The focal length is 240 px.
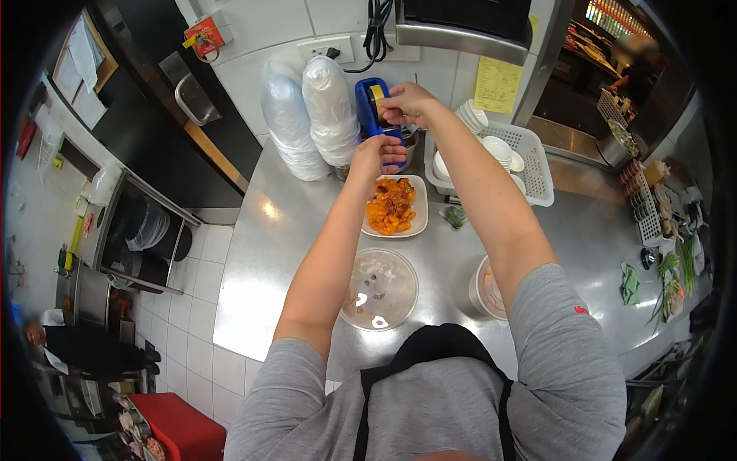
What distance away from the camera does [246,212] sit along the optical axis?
1.898 ft

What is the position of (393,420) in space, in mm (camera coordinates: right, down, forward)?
(23, 169, 164)

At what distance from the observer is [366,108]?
438 mm

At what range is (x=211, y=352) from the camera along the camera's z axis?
1273 mm

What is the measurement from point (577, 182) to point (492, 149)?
41.5cm

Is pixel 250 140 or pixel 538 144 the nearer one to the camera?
pixel 538 144

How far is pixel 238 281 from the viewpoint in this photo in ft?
1.699

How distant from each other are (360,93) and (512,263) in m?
0.433

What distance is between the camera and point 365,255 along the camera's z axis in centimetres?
42.6

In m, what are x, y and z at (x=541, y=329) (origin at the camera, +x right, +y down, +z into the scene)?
(0.142, 0.079, 0.143)

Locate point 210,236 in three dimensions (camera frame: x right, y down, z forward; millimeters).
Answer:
(-1234, 17, 1552)

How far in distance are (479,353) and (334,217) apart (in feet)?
0.844

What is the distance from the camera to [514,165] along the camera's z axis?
0.531 metres

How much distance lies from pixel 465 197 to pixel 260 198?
522mm

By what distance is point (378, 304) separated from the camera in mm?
386

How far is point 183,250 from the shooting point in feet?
4.884

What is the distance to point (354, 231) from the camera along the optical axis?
1.081 ft

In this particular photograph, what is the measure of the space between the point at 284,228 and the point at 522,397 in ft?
1.846

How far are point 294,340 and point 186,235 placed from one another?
188.4 centimetres
